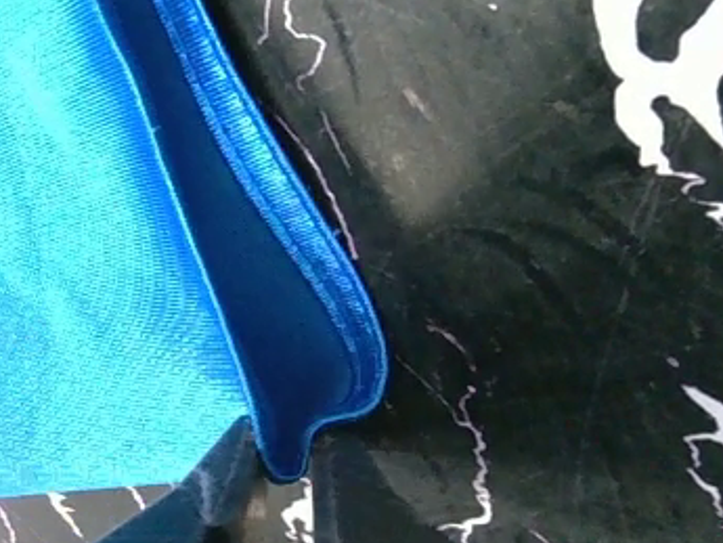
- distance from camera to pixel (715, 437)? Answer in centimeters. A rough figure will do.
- about 12 cm
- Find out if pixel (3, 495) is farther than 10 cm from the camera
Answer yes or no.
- yes
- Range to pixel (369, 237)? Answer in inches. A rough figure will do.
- about 5 in
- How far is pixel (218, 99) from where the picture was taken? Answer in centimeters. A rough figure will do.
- about 12 cm
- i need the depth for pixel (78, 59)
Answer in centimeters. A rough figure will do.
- about 13 cm
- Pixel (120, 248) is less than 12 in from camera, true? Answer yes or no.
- yes
